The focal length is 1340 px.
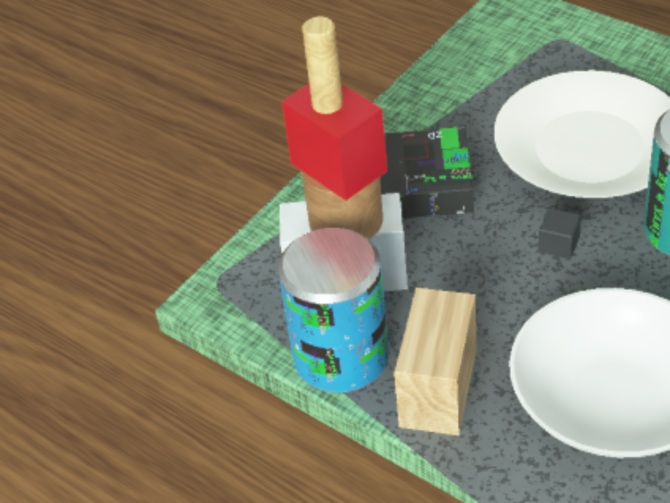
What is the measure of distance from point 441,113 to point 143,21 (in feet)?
5.103

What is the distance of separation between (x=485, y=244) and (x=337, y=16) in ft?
5.195

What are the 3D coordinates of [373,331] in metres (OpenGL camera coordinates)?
(0.028, -0.058, -0.975)

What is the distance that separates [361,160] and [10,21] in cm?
191.6

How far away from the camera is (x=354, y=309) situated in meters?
0.944

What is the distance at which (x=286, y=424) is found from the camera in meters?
1.946

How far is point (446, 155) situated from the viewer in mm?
1141

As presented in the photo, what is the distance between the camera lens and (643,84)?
1.193 metres

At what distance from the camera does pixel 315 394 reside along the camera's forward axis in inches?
39.88

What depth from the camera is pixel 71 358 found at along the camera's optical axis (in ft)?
6.790

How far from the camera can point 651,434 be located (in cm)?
95.6

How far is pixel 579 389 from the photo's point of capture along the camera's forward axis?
3.245 ft

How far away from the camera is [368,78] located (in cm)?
247.7

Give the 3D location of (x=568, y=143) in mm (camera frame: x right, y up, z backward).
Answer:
(204, 95, -1174)

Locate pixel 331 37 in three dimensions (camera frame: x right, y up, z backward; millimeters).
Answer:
(-3, 145, -904)
